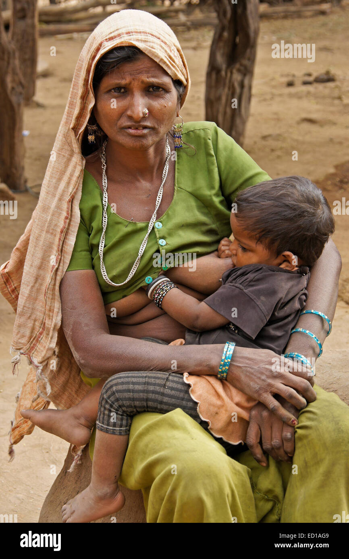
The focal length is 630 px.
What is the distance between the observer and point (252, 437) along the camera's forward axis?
2.12 metres

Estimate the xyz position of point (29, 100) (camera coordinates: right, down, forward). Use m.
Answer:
(-2.48, -3.06, 10.71)

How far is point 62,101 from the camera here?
36.4 ft

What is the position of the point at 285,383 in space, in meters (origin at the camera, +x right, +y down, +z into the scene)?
(0.38, 0.35, 2.12)

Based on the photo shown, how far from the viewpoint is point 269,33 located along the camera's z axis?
14.0 meters

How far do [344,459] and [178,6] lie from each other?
619 inches

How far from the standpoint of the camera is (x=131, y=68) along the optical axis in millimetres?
2270

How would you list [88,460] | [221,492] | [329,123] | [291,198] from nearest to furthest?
1. [221,492]
2. [291,198]
3. [88,460]
4. [329,123]

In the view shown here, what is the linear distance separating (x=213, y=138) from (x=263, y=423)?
1.23 m

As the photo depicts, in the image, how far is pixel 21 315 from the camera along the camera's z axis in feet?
8.31

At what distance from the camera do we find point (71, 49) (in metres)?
13.8

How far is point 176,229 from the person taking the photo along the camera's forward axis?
2.55 m

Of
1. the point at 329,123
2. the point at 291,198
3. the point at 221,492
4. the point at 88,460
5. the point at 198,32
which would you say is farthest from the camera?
the point at 198,32

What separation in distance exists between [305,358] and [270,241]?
441mm

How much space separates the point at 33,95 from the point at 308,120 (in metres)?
4.66

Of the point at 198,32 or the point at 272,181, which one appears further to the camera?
the point at 198,32

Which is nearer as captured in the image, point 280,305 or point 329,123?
point 280,305

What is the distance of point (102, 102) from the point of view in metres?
2.32

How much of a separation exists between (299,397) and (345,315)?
3279mm

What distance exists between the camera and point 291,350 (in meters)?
2.29

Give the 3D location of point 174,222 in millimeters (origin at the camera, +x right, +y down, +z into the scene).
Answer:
(1, -230, 2549)

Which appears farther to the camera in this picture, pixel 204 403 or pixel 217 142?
pixel 217 142

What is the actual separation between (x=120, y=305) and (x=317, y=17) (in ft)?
49.5
